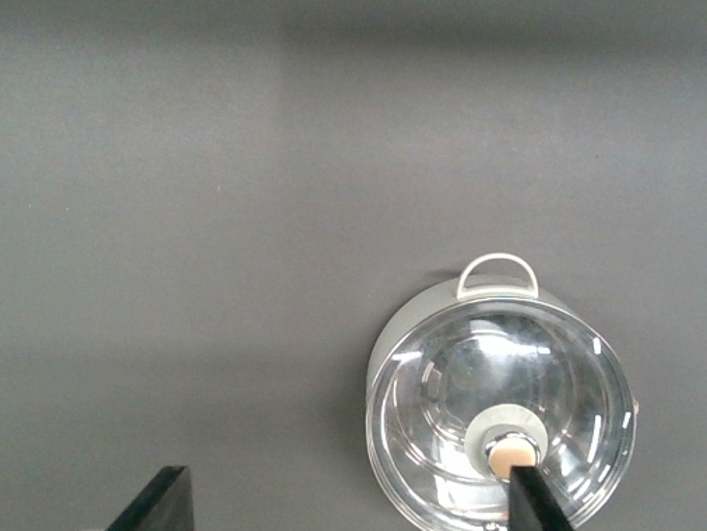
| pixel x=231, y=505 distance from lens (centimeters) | 63.9 |
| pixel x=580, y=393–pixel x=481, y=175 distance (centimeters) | 24.6 |
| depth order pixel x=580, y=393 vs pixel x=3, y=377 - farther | pixel x=3, y=377 |
